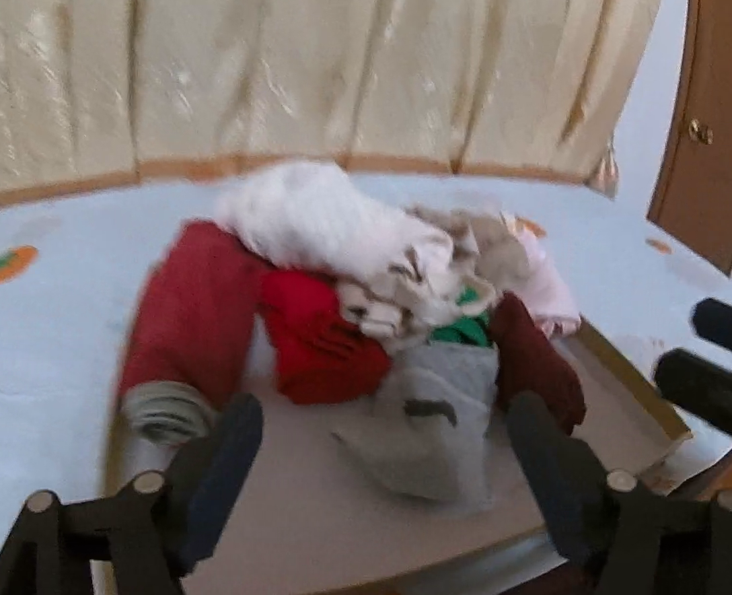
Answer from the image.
What is the depth value of point (192, 261)?
=> 22.9 centimeters
Point (389, 474) and point (317, 275): which is further from the camera?
=> point (317, 275)
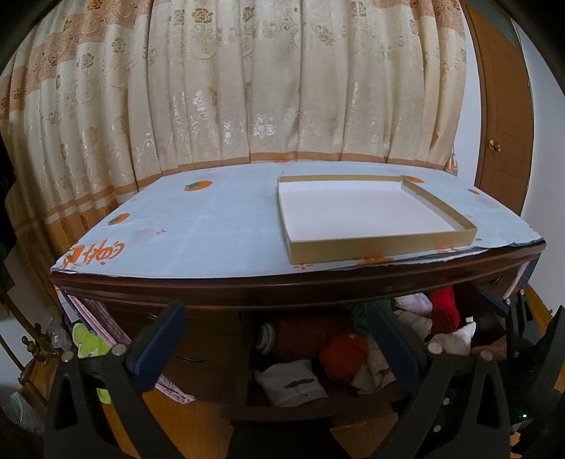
What is the depth value of point (135, 176)?
=> 67.0 centimeters
Point (296, 277) and point (163, 356): which is further from the camera?
=> point (296, 277)
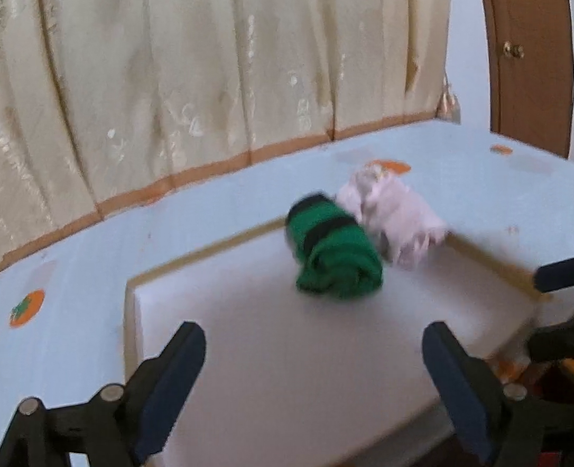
What is the depth value of point (96, 85)?
=> 44.6 centimeters
Point (243, 357) and point (445, 209): which is further from the camera?
=> point (445, 209)
